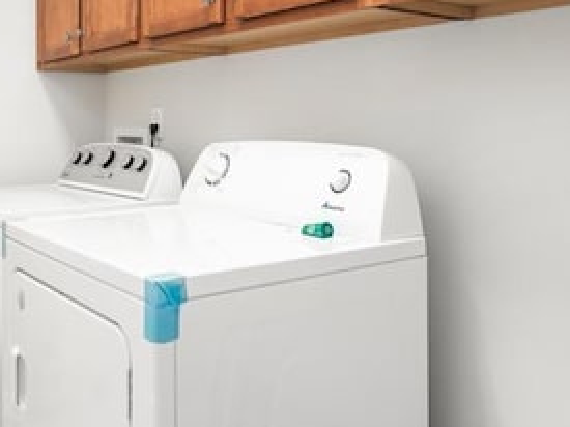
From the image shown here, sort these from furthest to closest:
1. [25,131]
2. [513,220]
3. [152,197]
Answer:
[25,131] → [152,197] → [513,220]

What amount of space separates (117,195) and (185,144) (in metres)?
0.35

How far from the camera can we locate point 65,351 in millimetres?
1253

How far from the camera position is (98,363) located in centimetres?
115

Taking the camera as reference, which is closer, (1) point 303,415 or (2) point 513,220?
(1) point 303,415

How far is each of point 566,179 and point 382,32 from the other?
0.56m

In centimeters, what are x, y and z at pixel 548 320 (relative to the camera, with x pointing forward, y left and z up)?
(145, -52, -20)

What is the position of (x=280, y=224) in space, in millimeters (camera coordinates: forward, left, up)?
(1553, 18, -22)

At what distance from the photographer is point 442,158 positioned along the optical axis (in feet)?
5.18

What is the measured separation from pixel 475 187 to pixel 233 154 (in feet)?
2.00

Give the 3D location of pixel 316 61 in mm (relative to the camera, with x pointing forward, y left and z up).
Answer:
(1832, -82, 440)

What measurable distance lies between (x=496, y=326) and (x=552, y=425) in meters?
0.21

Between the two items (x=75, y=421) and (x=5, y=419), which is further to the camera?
(x=5, y=419)

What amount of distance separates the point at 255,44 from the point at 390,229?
0.83 m

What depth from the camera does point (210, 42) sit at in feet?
6.18

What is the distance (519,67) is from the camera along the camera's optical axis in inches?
56.1

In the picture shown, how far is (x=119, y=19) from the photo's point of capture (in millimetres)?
1956

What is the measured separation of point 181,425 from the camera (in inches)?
42.1

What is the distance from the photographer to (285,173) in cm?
159

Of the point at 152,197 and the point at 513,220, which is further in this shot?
the point at 152,197

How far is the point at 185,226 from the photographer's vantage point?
1.52 metres

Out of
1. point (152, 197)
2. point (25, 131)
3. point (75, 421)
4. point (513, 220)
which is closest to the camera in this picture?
point (75, 421)

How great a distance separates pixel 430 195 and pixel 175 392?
826 millimetres
